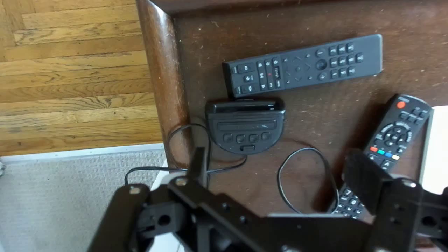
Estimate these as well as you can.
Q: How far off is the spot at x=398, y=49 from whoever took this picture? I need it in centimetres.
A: 31.2 centimetres
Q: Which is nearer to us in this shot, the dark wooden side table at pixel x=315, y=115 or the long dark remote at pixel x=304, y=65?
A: the long dark remote
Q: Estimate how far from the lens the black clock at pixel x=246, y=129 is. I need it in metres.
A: 0.307 metres
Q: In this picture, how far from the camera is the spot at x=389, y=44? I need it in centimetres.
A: 31.0 centimetres
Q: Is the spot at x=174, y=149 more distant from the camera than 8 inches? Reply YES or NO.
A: YES
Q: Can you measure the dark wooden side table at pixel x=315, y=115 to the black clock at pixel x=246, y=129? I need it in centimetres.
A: 10.4 centimetres
